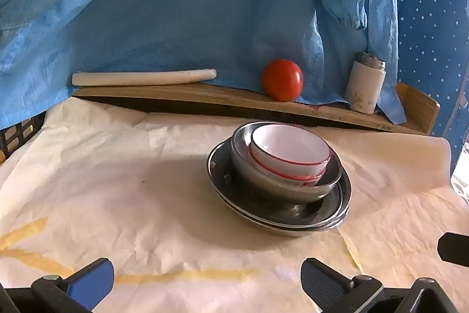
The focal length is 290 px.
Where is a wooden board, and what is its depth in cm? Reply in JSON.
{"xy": [421, 108], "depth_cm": 45.4}
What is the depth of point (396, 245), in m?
0.280
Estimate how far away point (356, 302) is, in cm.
7.5
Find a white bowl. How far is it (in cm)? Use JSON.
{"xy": [289, 152], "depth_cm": 28.9}
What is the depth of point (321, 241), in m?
0.272
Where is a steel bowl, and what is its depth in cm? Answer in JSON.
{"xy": [276, 188], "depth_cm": 25.7}
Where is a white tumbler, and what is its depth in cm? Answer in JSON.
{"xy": [367, 78], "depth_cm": 41.9}
